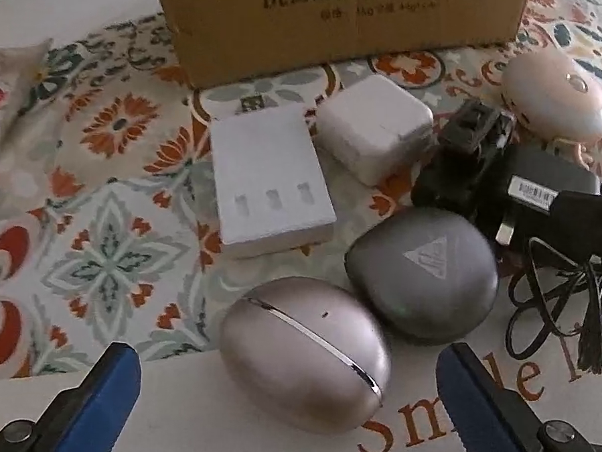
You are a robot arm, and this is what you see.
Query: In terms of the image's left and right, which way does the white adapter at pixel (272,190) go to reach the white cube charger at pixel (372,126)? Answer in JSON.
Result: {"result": "right"}
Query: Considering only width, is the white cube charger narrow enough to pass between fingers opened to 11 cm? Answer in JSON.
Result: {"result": true}
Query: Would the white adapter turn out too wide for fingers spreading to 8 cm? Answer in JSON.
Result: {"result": false}
